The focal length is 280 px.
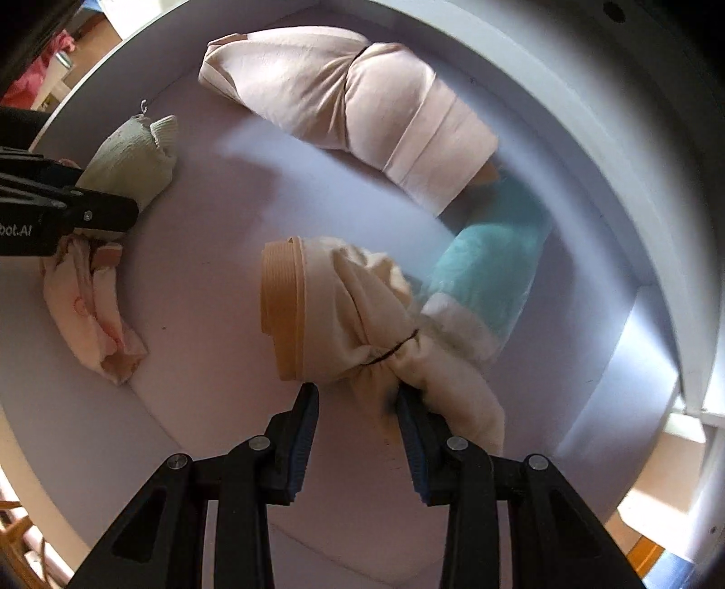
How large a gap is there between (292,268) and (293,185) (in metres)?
0.083

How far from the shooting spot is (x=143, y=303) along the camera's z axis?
0.442 ft

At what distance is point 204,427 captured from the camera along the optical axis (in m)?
0.133

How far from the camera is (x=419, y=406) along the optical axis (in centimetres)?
9.2

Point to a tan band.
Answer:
(326, 308)

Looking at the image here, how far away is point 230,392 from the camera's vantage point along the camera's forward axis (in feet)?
0.445

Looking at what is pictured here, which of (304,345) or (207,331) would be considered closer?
(304,345)

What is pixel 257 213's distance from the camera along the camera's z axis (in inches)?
5.60

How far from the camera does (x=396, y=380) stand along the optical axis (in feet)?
0.336

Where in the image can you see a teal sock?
(490, 271)

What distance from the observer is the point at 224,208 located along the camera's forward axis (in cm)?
14.1

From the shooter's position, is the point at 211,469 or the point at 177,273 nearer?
the point at 211,469

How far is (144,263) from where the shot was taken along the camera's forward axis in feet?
0.447

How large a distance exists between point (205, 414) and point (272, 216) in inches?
4.66

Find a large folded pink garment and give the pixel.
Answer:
[362, 104]

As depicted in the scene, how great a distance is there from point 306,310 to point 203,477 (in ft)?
0.202

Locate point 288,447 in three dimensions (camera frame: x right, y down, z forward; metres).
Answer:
(-0.019, 0.038, 0.071)

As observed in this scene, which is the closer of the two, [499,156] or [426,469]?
[426,469]

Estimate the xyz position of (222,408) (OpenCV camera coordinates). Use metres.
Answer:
(-0.073, 0.052, 0.134)

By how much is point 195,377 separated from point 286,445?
0.094 metres
